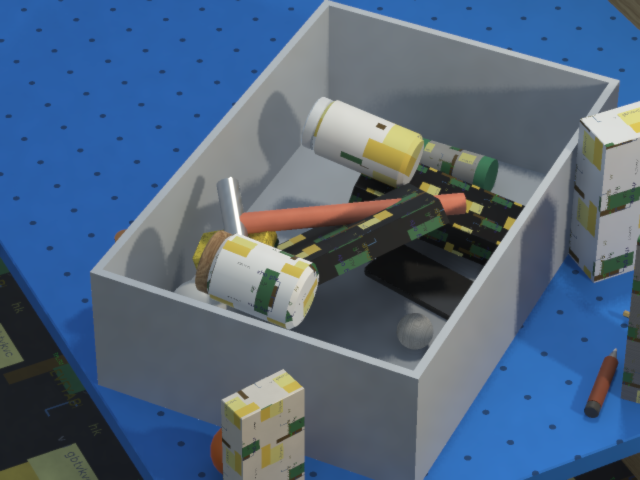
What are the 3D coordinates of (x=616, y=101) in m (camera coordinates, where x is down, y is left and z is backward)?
(-0.170, -0.364, -3.116)

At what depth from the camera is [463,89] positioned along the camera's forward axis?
10.523 ft

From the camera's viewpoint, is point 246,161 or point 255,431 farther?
point 246,161

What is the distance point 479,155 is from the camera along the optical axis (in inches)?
125.29

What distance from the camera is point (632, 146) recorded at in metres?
2.955

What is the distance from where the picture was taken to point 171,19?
11.482 ft

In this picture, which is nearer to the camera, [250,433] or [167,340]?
[250,433]

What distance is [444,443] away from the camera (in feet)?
9.339

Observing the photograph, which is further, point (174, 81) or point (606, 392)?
point (174, 81)

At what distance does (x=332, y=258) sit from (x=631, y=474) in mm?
1168

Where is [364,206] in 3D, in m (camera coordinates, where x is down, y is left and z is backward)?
(-0.039, -0.052, -2.969)

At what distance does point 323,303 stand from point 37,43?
2.192 feet

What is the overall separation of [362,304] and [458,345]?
0.269 meters

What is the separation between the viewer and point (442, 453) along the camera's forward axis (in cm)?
284.1

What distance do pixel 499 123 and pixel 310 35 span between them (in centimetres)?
26.4

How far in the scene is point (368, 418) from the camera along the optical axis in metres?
2.755

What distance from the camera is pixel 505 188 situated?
320.6 cm
